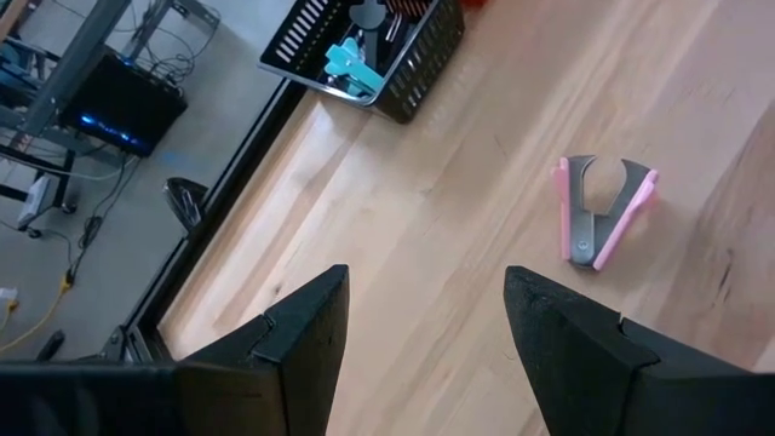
Were the photo reflected across its vertical midline, where would the pink staple remover at (593, 230) end up, right or left?

left

If the camera pans right, will the pink staple remover at (593, 230) drift toward the middle of the frame?

yes

